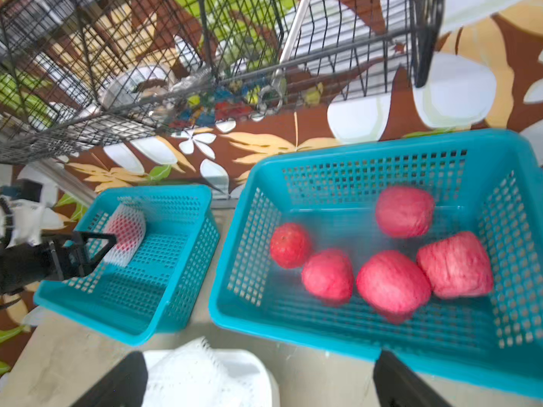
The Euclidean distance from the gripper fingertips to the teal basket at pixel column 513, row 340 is 30.5 cm.
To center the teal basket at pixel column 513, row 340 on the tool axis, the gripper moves 25.2 cm right and 12.5 cm down.
